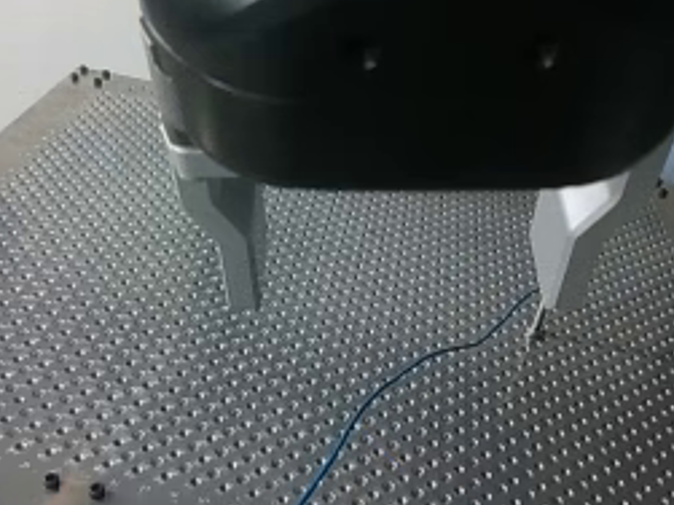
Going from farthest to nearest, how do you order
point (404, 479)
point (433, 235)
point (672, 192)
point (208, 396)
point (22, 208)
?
point (672, 192) → point (433, 235) → point (22, 208) → point (208, 396) → point (404, 479)

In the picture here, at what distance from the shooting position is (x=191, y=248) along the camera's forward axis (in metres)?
0.78

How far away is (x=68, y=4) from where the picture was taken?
60.54 inches

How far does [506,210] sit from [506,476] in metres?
0.41

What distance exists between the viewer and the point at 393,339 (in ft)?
2.33

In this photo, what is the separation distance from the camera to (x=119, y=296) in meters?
0.70

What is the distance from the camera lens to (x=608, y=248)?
0.90m

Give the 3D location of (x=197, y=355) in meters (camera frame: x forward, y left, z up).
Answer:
(0.653, 0.112, -0.083)

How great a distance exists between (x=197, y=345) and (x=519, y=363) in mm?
277

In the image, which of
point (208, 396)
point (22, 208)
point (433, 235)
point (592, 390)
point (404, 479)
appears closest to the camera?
point (404, 479)

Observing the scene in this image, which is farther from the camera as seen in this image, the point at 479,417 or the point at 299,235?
the point at 299,235

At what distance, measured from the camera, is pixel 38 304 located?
67.7 cm

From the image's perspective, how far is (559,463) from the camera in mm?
613

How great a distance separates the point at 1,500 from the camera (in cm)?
51.1

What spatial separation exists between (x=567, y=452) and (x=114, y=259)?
1.398 ft

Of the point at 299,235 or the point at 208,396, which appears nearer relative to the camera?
the point at 208,396

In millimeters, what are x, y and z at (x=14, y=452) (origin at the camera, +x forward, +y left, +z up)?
(544, 214, -133)

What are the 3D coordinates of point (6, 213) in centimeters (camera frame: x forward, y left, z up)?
(78.2, 31.5, 3.7)

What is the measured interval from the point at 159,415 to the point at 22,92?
4.105 feet

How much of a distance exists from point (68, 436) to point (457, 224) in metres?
0.49

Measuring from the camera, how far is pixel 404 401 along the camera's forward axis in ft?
2.12

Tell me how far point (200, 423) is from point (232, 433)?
0.03 metres
